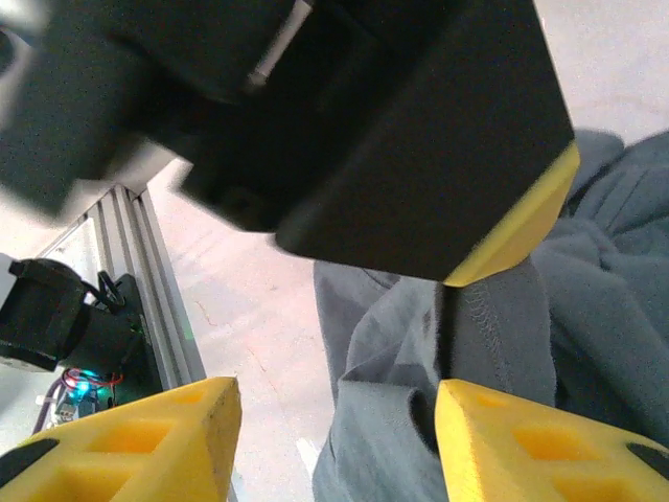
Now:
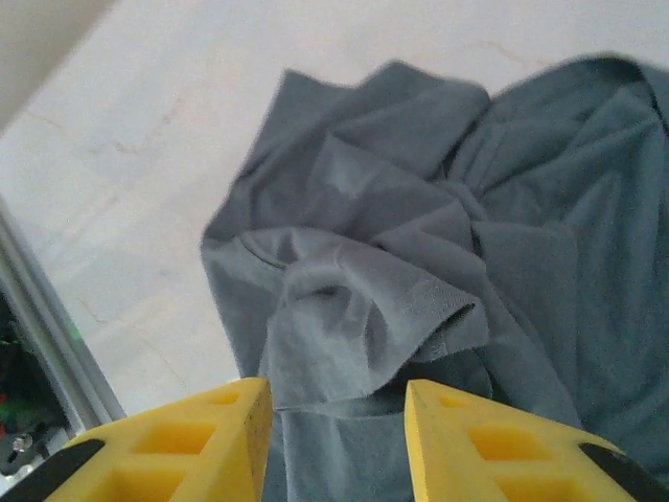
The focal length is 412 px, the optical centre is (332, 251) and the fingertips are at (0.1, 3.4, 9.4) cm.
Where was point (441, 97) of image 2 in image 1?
[571, 145]
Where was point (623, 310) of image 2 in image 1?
out of view
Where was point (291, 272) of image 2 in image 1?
[393, 290]
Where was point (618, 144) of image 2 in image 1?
out of view
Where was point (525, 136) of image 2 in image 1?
[664, 182]
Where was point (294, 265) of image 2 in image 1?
[397, 284]
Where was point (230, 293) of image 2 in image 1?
[334, 308]
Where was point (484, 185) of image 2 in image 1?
[616, 225]
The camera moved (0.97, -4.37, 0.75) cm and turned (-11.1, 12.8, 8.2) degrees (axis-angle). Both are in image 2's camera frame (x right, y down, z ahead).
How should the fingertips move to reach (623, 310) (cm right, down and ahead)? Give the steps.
Same point in image 1: out of view, so can't triangulate
Depth by eye ≈ 21.8 cm
Right of the camera ≈ 15.6 cm
Down from the camera ≈ 3.2 cm
From the fingertips = (right, down, depth) − fingertips = (15.6, 3.2, 21.8) − (0.1, 3.4, 9.4) = (15.5, -0.2, 12.4) cm
Between the fingers? no
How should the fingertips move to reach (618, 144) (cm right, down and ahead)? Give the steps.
Same point in image 1: out of view, so can't triangulate
Depth by eye ≈ 23.0 cm
Right of the camera ≈ 16.2 cm
Down from the camera ≈ -6.0 cm
From the fingertips = (right, down, depth) − fingertips = (16.2, -6.0, 23.0) − (0.1, 3.4, 9.4) = (16.1, -9.4, 13.6) cm
Between the fingers? no
